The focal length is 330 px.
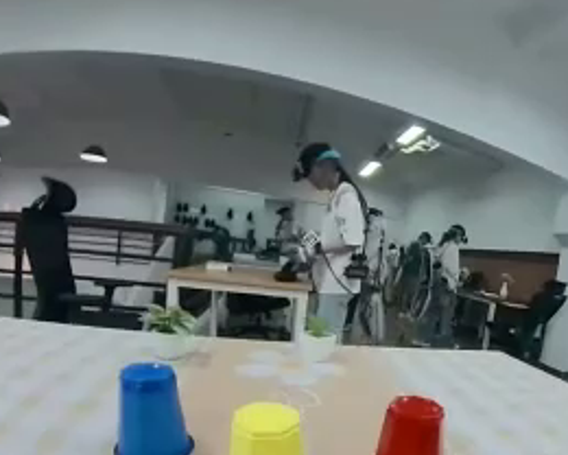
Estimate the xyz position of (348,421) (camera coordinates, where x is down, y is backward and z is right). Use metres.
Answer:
(0.227, -0.350, 0.061)

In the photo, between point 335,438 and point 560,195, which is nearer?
point 335,438

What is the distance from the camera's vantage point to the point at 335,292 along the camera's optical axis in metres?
1.869

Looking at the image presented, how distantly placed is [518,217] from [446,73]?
7.702 feet

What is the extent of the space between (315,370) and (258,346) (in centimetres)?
15.8

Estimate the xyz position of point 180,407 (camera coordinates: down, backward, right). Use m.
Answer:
(0.154, -0.294, -0.105)

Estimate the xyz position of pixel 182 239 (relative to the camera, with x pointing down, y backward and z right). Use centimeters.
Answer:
(7.1, -256.9, -72.1)

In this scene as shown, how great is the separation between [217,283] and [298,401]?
5.080 feet

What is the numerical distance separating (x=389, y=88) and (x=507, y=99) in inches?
44.81

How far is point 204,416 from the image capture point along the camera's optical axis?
0.362 m

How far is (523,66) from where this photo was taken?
8.479 ft

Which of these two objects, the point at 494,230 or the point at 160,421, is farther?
the point at 494,230

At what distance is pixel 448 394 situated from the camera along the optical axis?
419 millimetres

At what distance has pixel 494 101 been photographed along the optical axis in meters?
2.535

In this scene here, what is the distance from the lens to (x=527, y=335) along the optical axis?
8.146 ft

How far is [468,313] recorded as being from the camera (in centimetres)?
425.1

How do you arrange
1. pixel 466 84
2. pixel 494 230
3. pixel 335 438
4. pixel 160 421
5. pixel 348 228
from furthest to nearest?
pixel 494 230 > pixel 466 84 > pixel 348 228 > pixel 335 438 > pixel 160 421

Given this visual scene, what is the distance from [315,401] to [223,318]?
325.9cm

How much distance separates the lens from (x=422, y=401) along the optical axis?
0.234 metres

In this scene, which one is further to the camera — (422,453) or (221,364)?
(221,364)

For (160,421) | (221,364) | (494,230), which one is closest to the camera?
(160,421)

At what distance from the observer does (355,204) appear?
6.032ft

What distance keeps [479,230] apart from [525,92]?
2482mm
